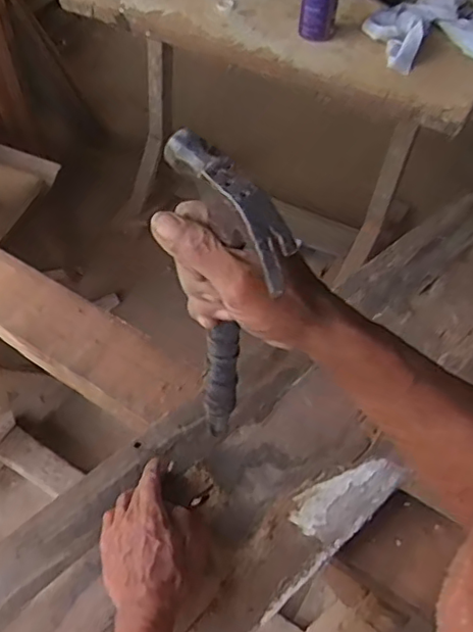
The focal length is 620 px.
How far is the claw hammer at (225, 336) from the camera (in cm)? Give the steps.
Opposite edges: (175, 131), (223, 433)
True size across the view ≈ 23.4 cm
Apparent size = √((223 - 175)² + (433 - 131)²) = 306 px
Depth = focal length · true size / apparent size = 620 · 23.4 / 306 = 47.4 cm
